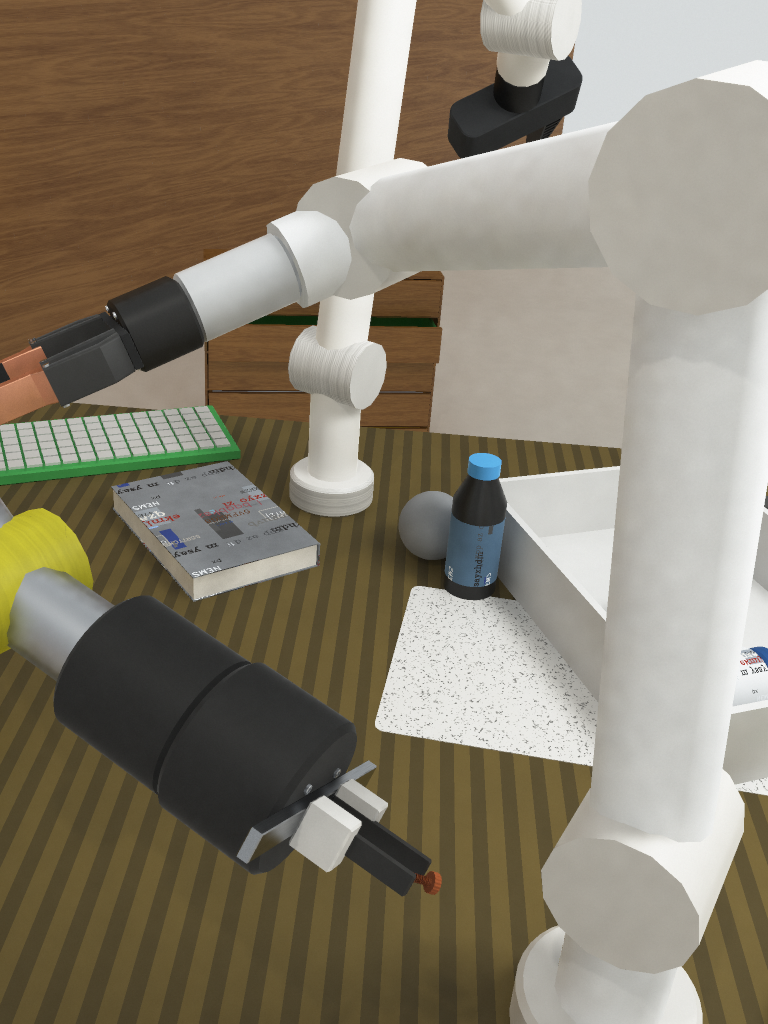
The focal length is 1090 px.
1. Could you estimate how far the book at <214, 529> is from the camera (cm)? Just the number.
106.5
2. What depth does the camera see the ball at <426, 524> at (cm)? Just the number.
105.2
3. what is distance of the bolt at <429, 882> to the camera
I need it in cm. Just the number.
48.0
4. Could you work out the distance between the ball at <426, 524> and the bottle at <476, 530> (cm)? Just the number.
7.1
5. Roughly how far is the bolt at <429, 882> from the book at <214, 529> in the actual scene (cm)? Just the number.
63.2
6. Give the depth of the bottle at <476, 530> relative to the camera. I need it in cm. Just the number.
99.7
